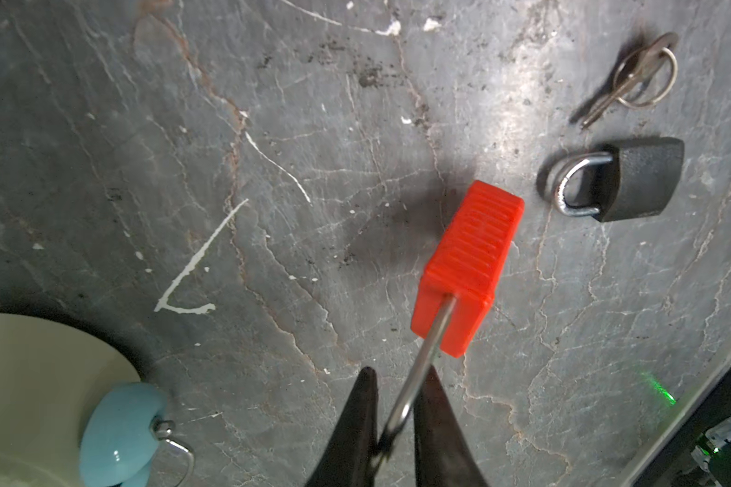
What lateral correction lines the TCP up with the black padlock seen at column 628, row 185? right: 3.7 inches
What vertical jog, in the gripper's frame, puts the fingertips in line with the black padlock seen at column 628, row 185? up: 1.5 inches
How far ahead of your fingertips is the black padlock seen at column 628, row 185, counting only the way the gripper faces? 2.1 inches
